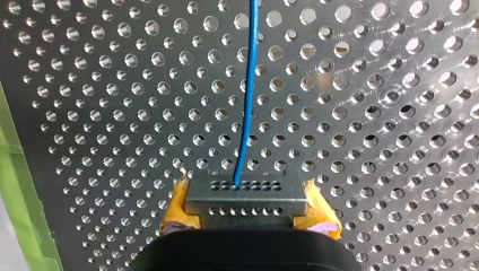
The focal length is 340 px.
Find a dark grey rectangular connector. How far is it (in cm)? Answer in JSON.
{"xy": [258, 204], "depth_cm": 11.5}
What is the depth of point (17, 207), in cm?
32.6
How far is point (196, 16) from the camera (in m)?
0.215
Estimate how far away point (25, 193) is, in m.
0.315
